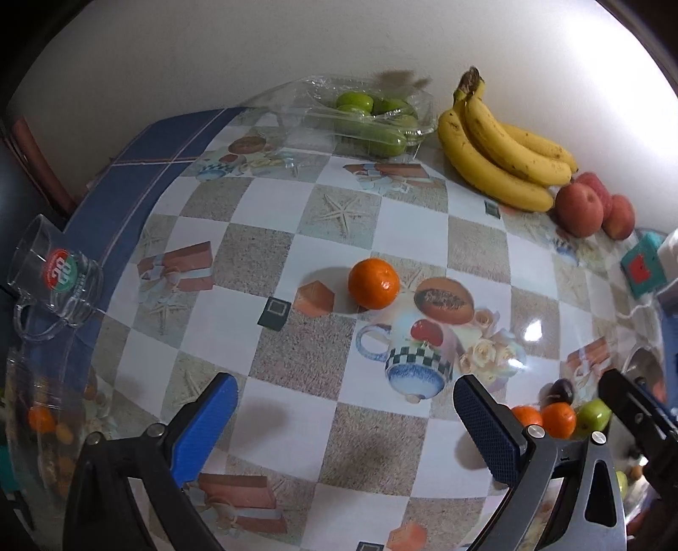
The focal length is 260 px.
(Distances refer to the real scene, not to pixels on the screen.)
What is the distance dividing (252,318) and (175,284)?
0.087 meters

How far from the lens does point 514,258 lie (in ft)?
0.702

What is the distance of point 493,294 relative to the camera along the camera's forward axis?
0.201 meters

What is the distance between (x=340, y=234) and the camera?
8.62 inches

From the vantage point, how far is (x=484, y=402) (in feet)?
0.272

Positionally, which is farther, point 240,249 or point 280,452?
point 240,249

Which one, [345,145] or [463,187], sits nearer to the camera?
[463,187]

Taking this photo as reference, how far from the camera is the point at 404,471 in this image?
149 millimetres

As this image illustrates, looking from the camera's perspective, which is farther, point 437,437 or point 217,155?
point 217,155

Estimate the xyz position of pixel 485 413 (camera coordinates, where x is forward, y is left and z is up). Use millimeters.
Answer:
(78, -52, -42)

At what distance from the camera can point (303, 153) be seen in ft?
0.877

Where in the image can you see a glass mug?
[54, 275]

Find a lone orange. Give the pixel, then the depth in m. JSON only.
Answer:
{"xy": [374, 283], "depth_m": 0.172}

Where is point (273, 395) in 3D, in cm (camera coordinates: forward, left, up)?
(16.9, 4.9, -6.8)

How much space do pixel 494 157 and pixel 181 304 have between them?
1.132 ft

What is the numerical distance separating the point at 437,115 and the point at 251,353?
1.001ft

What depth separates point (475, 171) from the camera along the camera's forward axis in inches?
9.08

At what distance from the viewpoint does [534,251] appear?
0.719 ft

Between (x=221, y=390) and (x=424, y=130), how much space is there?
10.65 inches
